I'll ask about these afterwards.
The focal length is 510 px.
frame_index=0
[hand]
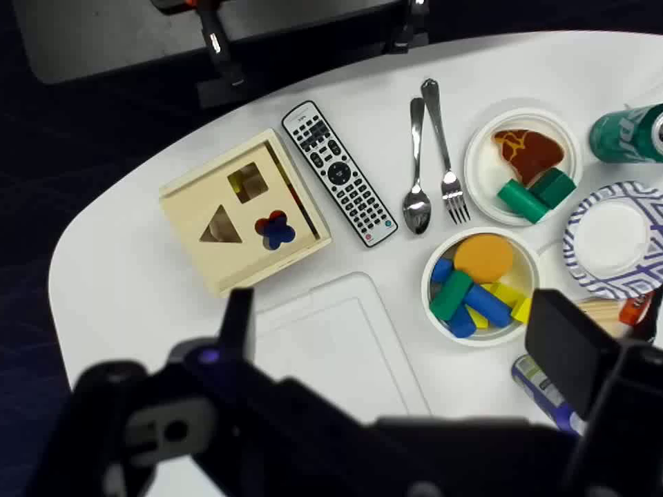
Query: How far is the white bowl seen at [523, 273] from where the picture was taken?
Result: 27.7 inches.
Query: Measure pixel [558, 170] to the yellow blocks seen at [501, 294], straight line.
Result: 6.9 inches.
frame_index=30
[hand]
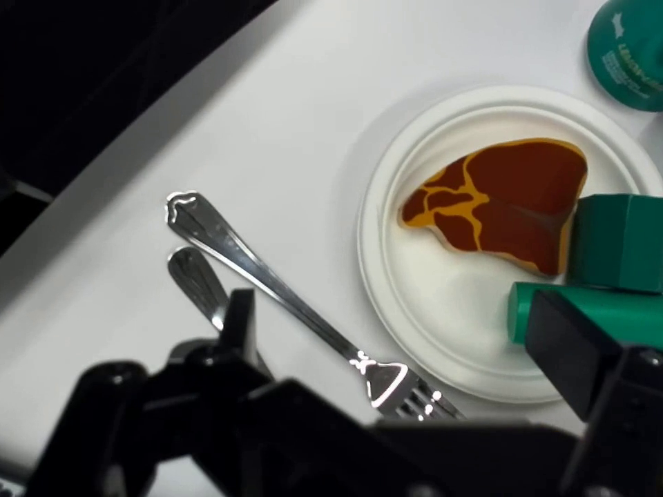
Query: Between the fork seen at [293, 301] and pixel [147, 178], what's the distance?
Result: 3.8 inches.
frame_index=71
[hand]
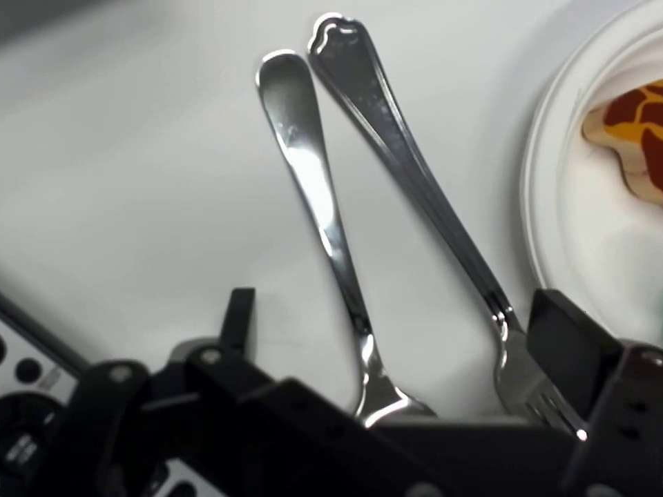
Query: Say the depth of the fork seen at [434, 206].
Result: 7.2 inches.
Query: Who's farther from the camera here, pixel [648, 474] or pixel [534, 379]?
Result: Pixel [534, 379].
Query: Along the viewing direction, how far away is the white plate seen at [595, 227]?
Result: 7.5 inches.
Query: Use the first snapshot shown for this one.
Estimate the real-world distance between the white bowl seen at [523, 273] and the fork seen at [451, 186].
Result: 6.1 inches.
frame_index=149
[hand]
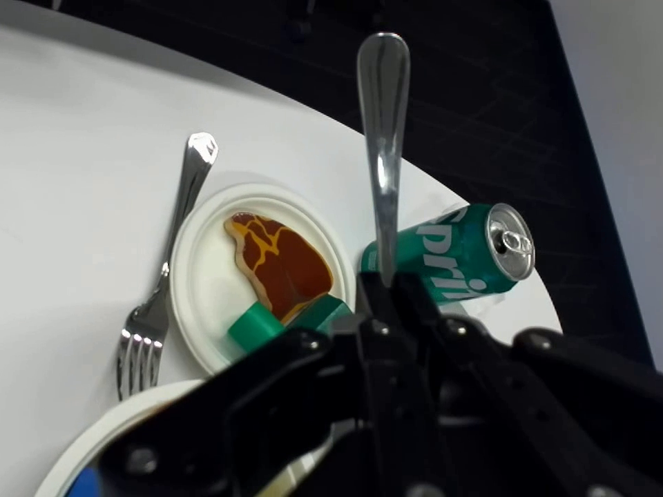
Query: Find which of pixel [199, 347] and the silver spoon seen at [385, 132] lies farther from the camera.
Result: Pixel [199, 347].
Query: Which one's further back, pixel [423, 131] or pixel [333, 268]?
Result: Pixel [423, 131].
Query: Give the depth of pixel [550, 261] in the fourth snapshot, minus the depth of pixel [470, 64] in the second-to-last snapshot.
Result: 80.6 inches.
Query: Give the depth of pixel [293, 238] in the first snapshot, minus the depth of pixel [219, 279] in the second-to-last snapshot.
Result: 15.5 inches.
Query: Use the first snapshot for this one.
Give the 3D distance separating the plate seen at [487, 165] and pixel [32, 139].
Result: 51.1 inches.
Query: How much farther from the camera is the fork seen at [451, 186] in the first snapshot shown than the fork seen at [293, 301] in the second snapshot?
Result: 17.3 inches.
